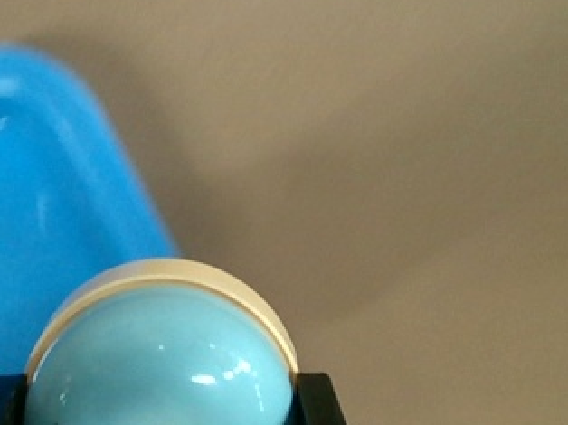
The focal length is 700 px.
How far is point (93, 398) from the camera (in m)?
0.124
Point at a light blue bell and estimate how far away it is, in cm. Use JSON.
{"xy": [158, 409], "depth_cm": 12.2}
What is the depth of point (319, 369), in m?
0.261
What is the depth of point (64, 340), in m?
0.133
